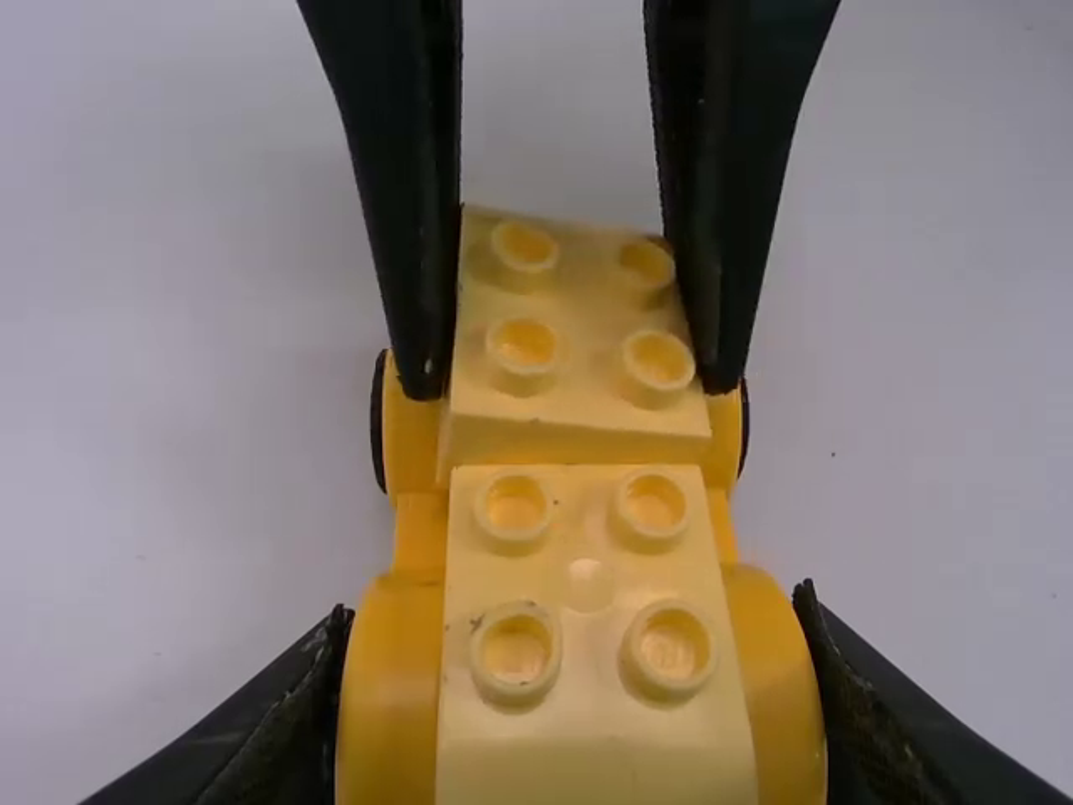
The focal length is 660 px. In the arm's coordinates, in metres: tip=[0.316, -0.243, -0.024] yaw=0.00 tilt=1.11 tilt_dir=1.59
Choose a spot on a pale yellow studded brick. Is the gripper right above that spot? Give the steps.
Pale yellow studded brick: at (587, 579)
Spot straight below the gripper: (554, 646)
Offset right in the picture ≈ 0.005 m
Offset up in the picture ≈ 0.000 m
Picture right, in the arm's axes = (cos(yaw), sin(yaw)) = (cos(0.00), sin(0.00)) = (1.000, 0.000)
Picture up, in the arm's axes = (-sin(yaw), cos(yaw)) = (0.000, 1.000)
Move = offset right × picture right + offset up × picture up = 0.005 × (1.000, 0.000) + 0.000 × (0.000, 1.000) = (0.005, 0.000) m
Target = tip + move = (0.316, -0.243) + (0.005, 0.000) = (0.321, -0.243) m
Distance to move = √(0.005² + 0.000²) = 0.005 m
Lined up (within 0.02 m)? 0.005 < 0.02, so yes
